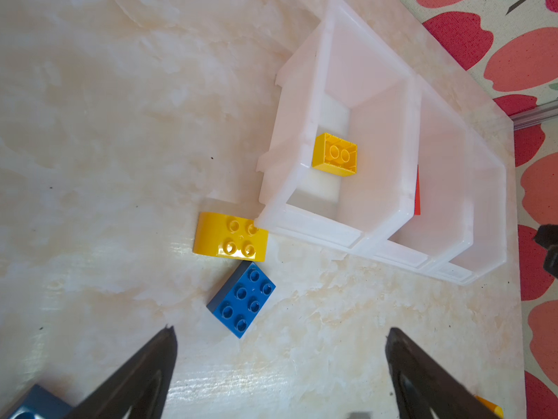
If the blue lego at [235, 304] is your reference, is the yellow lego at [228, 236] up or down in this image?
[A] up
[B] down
[A] up
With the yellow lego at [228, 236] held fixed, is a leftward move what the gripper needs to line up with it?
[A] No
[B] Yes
[B] Yes
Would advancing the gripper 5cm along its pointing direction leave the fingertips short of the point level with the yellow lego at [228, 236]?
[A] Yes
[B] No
[A] Yes
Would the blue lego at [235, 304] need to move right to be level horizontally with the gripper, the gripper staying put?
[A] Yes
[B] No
[A] Yes
